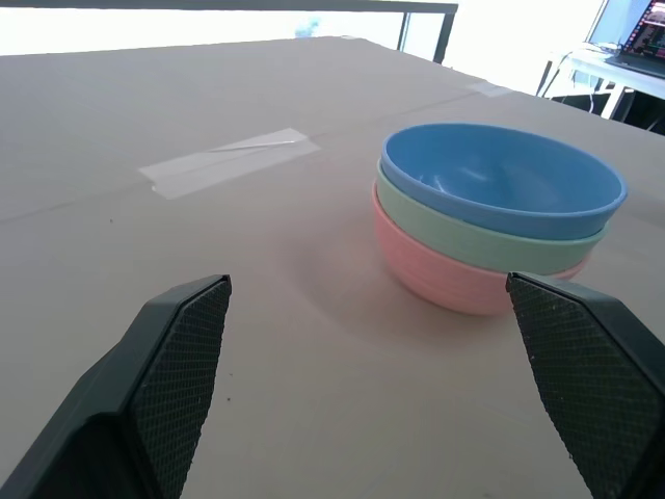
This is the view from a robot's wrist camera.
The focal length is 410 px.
Query: what is distance of the pink bowl near (442, 283) to the camera
Answer in inches. Round it. Reply in plain English.
Result: The range from the camera to the pink bowl near (442, 283) is 9 inches.
Query: Can you tell how far the spot at pixel (498, 194) is from the camera (inches)? Round it. Reply in plain English.
Result: The camera is separated from the spot at pixel (498, 194) by 11 inches.
Query: From this vantage point, how far off is the green bowl near (472, 241) (inches)? Round it. Reply in plain English.
Result: The distance between the lens and the green bowl near (472, 241) is 8 inches.
Query: Between the spot at pixel (102, 233) and the spot at pixel (353, 376), which is nearer the lens? Reply in plain English.
Result: Of the two, the spot at pixel (353, 376) and the spot at pixel (102, 233), the one nearest the camera is the spot at pixel (353, 376).
Query: The spot at pixel (377, 425) is how far from the camera (inches)? Round it. Reply in plain English.
Result: The depth at the spot at pixel (377, 425) is 8 inches.
Query: How far does the camera sit from the spot at pixel (262, 127) (inches)? Round it. Reply in plain English.
Result: The distance between the lens and the spot at pixel (262, 127) is 18 inches.
